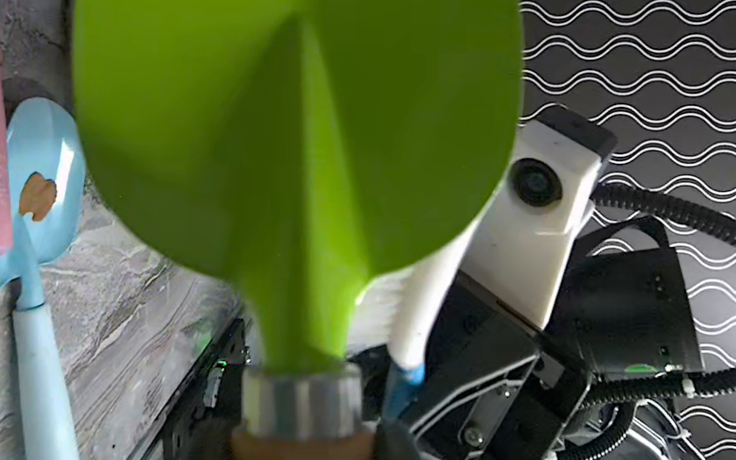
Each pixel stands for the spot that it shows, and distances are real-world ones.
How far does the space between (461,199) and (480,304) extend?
17.3cm

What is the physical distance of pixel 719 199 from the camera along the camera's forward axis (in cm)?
76.7

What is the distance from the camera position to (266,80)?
88 mm

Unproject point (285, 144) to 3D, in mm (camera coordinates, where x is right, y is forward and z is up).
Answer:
(-13, 90, 13)

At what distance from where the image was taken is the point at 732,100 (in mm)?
737

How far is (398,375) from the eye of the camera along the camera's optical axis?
20.7 cm

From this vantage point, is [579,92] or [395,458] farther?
[579,92]

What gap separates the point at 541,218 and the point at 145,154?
0.599 feet

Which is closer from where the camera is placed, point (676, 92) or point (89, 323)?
point (89, 323)

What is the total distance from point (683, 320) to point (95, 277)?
0.333 m

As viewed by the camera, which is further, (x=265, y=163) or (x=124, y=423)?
(x=124, y=423)

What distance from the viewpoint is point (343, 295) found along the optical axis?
93 mm

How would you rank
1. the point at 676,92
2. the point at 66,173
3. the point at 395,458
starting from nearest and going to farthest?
the point at 395,458 < the point at 66,173 < the point at 676,92

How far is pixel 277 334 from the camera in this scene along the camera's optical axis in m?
0.090

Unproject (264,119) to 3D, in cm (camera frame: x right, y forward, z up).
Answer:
(-1.7, 9.0, 1.7)

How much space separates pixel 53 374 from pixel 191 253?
10.24 inches

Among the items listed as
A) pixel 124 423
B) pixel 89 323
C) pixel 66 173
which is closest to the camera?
pixel 66 173

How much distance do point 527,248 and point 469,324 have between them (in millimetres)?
38

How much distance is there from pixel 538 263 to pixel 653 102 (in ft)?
1.936

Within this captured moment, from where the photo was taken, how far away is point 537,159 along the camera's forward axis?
0.230 metres

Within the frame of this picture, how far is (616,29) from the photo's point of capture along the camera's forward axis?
734 mm

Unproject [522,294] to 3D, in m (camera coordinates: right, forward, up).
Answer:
(0.065, 0.270, -0.024)

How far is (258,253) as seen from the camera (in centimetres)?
9.2
